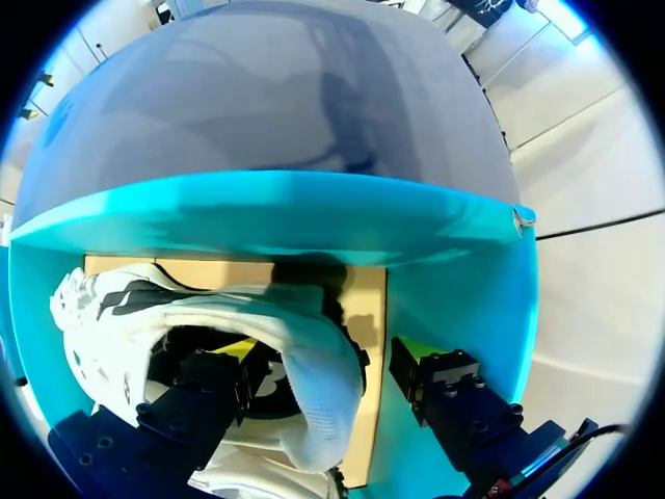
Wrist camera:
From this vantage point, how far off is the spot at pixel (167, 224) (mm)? approx. 56 millimetres
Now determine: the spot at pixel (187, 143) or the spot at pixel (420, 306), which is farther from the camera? the spot at pixel (187, 143)
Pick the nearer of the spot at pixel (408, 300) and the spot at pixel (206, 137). the spot at pixel (408, 300)
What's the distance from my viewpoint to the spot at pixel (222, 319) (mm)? approx. 84 millimetres
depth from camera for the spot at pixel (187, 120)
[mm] approx. 178 millimetres
